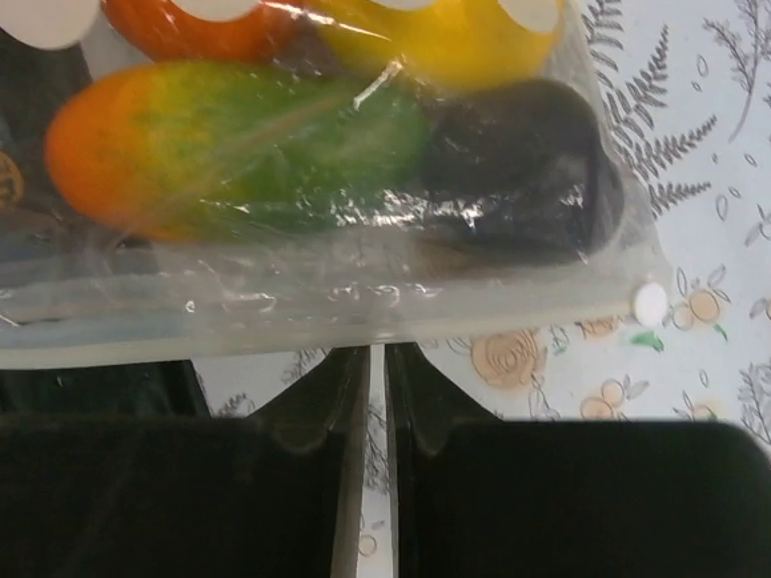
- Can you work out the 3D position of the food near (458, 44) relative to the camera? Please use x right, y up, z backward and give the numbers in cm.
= (2.0, 5.7, -13.6)
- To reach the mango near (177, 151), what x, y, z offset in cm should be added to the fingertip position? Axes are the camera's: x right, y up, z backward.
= (-5.5, 5.0, 0.5)
